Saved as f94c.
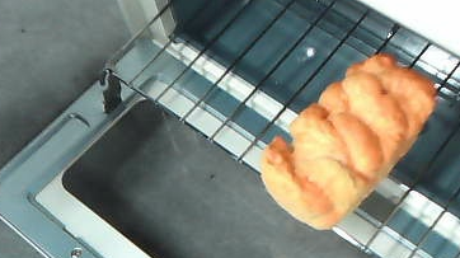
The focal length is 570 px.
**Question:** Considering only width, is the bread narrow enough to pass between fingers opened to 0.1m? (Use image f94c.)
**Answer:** Yep

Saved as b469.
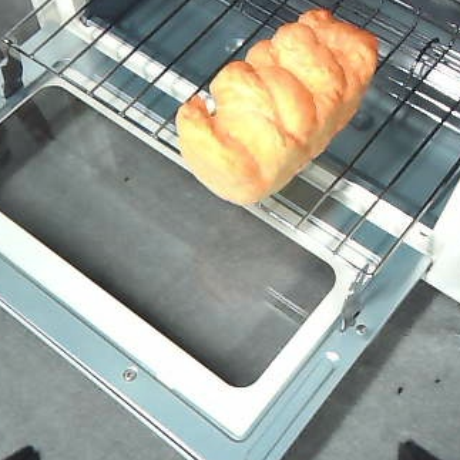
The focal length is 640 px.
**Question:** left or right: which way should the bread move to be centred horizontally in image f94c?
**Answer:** Left

